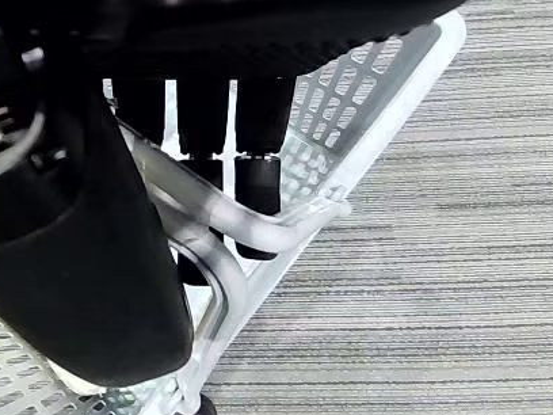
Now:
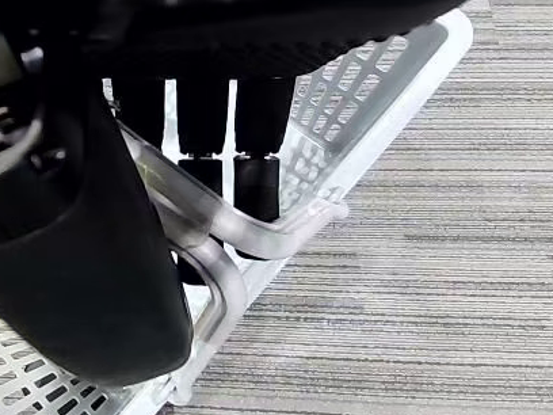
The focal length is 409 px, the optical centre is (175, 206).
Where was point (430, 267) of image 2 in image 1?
[464, 234]
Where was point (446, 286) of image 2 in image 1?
[481, 252]
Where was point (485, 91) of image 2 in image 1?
[505, 59]
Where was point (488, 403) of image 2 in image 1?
[529, 361]
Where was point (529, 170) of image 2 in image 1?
[552, 134]
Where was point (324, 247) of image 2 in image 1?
[359, 221]
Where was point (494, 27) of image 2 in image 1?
out of view
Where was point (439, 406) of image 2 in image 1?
[483, 367]
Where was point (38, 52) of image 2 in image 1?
on the gripper
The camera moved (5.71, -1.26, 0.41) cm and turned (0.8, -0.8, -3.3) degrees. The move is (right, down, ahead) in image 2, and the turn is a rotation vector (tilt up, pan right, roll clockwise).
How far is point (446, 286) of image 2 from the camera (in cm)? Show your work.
Match in image 1: (481, 252)
Lens distortion: small
Corrected for the turn = (481, 252) rotated by (-0.8, 0.8, 3.3) degrees = (487, 276)
Disparity in x = 487 - 446 = 41 px
Pixels from centre = 487 - 175 = 312 px
Depth = (focal length * move right - pixels from centre * move ahead) / disparity = (409 * 5.71 - 312 * 0.41) / 41 = (2335.39 - 127.92) / 41 = 2207.47 / 41 = 53.8 cm
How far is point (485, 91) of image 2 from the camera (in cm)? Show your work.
Match in image 1: (505, 59)
Lens distortion: small
Corrected for the turn = (505, 59) rotated by (-0.8, 0.8, 3.3) degrees = (521, 83)
Disparity in x = 521 - 485 = 36 px
Pixels from centre = 521 - 175 = 346 px
Depth = (focal length * move right - pixels from centre * move ahead) / disparity = (409 * 5.71 - 346 * 0.41) / 36 = (2335.39 - 141.86) / 36 = 2193.53 / 36 = 60.9 cm
